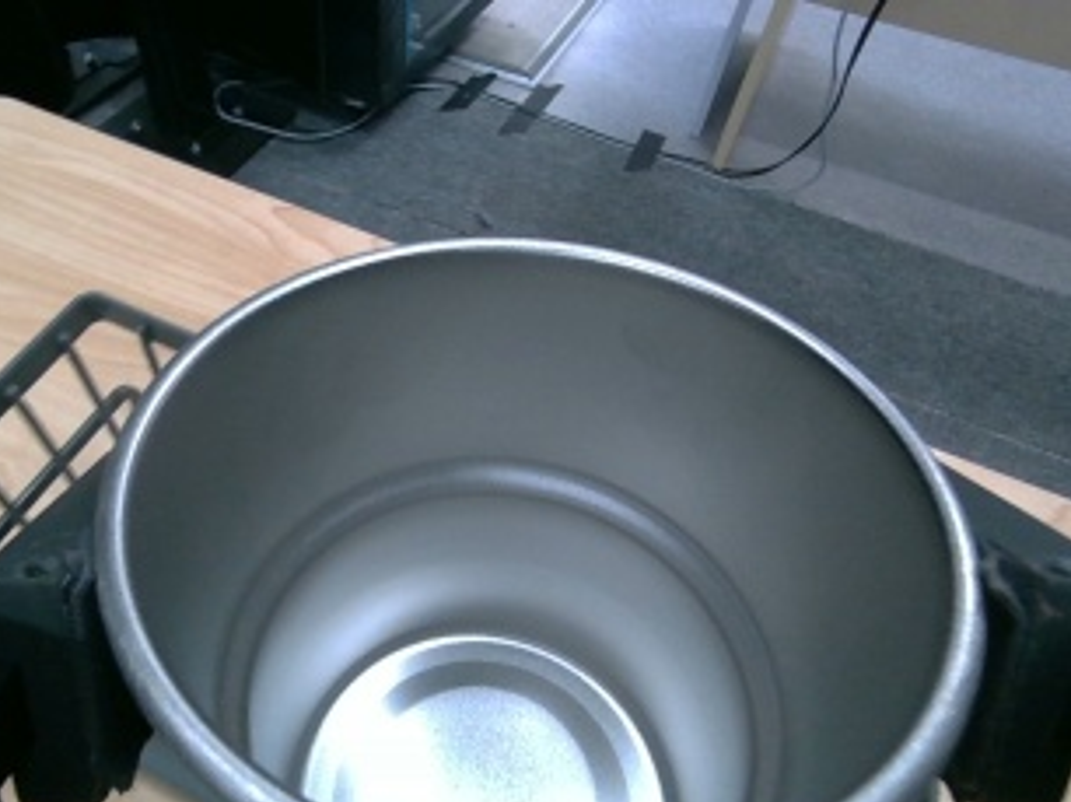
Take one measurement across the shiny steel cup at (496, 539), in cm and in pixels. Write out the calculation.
True size ~ 7.8 cm
Opposite edges: (99, 539), (967, 539)
Size in the image = 967 - 99 = 868 px
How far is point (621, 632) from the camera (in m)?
0.11
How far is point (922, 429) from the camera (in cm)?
114.4
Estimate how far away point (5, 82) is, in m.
1.19
